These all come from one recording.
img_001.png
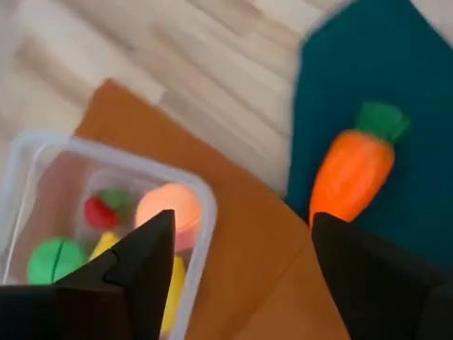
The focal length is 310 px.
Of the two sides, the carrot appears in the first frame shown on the right.
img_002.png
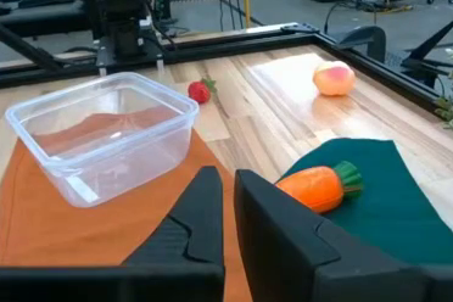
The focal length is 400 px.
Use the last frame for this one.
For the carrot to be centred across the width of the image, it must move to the left.
